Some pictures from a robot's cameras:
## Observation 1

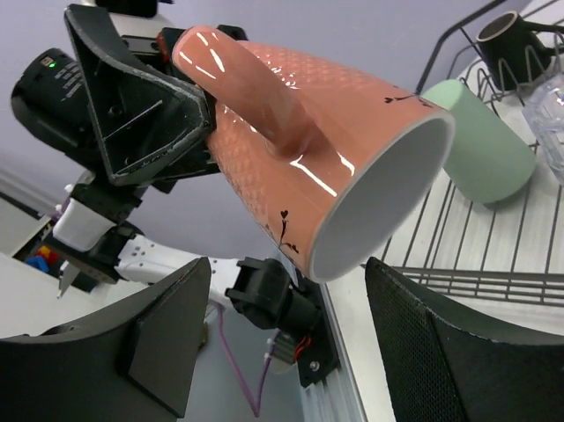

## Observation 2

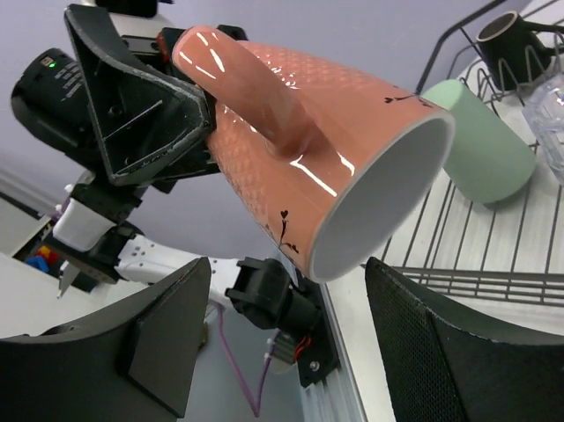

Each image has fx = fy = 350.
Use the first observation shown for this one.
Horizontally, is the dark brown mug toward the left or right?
right
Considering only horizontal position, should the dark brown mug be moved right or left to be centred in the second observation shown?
left
